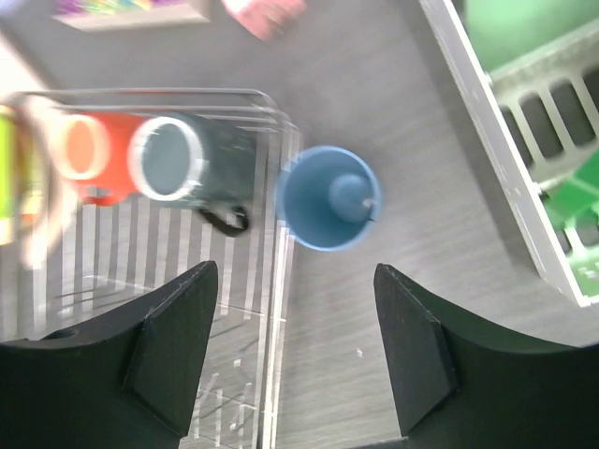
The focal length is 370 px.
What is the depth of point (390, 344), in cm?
11.8
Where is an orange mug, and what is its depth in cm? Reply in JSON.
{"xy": [90, 142], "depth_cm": 32.6}
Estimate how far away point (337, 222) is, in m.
0.368
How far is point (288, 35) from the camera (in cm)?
38.6
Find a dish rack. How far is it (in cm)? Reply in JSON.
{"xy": [119, 252], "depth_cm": 48.9}
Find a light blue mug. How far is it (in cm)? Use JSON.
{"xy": [329, 195], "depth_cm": 37.8}
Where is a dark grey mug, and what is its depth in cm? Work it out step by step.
Position in the image: (190, 161)
Endpoints: (133, 134), (253, 191)
Size in the image = √((253 - 133)² + (191 - 134)²) = 133 px
True size ≈ 12.1 cm
Depth = focal length · true size / size in the image = 370 · 12.1 / 133 = 33.7 cm
